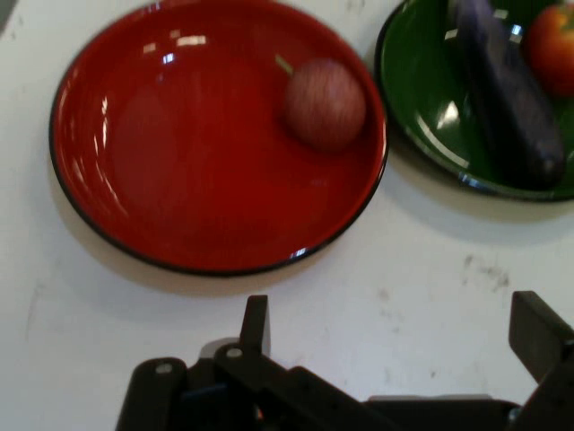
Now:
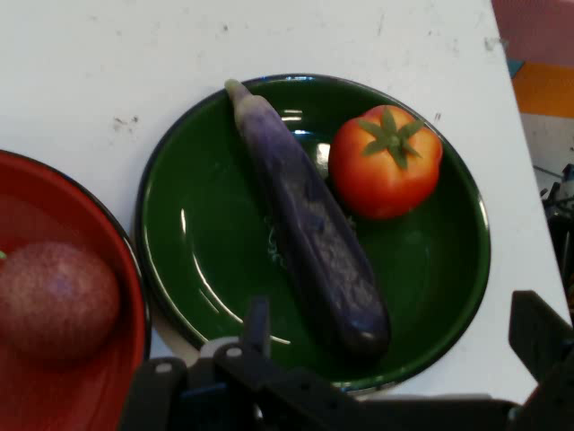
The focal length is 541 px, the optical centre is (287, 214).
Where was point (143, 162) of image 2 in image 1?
[369, 34]
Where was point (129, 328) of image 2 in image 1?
[371, 133]
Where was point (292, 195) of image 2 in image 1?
[495, 62]
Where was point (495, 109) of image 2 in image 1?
out of view
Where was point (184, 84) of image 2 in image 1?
out of view
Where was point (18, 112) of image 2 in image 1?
out of view
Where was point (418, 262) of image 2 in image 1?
out of view
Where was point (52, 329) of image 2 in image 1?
[331, 116]
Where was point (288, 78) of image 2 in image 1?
out of view
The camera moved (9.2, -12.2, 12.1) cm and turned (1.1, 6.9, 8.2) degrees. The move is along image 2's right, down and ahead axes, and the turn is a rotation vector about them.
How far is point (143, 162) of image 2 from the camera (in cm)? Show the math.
In image 1: (369, 34)
Lens distortion: small
With the camera's turn undone = (369, 34) rotated by (-1.1, -6.9, -8.2) degrees = (278, 42)
Disparity in x = 278 − 143 = 135 px
Pixels from centre = 278 − 287 = -9 px
Depth = (focal length × move right − pixels from centre × move ahead) / disparity = (541 × 9.2 − (-9) × 12.1) / 135 = (4977.2 − (-108.9)) / 135 = 5086.1 / 135 = 37.7 cm
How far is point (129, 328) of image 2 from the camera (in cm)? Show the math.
In image 1: (371, 133)
Lens distortion: small
With the camera's turn undone = (371, 133) rotated by (-1.1, -6.9, -8.2) degrees = (294, 138)
Disparity in y = 138 − 328 = -190 px
Pixels from centre = 138 − 214 = -76 px
Depth = (focal length × move down − pixels from centre × move ahead) / disparity = (541 × (-12.2) − (-76) × 12.1) / (-190) = (-6600.2 − (-919.6)) / (-190) = -5680.6 / (-190) = 29.9 cm
